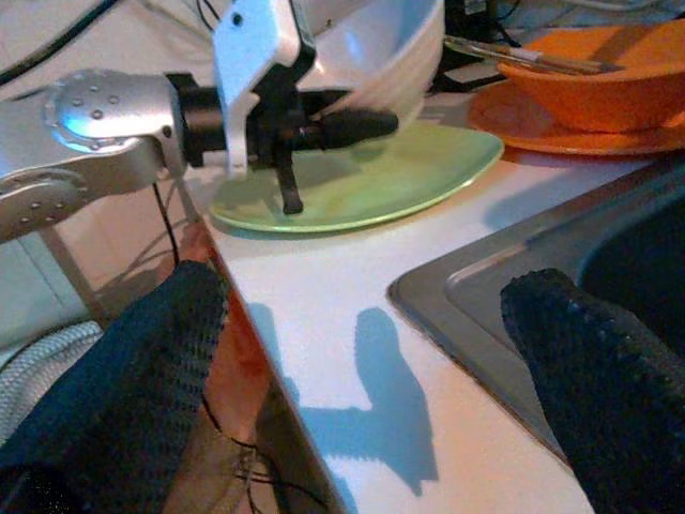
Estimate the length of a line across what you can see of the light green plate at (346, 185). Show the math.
True span ~ 21.3 cm
Edge pixels: (218, 218), (502, 145)
Span in the image = sqrt((502 - 218)**2 + (218 - 145)**2) = 293 px
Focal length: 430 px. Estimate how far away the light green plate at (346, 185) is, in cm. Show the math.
Depth = focal length * true span / span in the image = 430 * 21.3 / 293 = 31.3 cm
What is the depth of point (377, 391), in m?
0.176
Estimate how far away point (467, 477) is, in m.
0.140
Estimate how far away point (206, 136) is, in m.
0.245
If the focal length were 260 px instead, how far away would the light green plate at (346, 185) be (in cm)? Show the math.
Depth = focal length * true span / span in the image = 260 * 21.3 / 293 = 18.9 cm
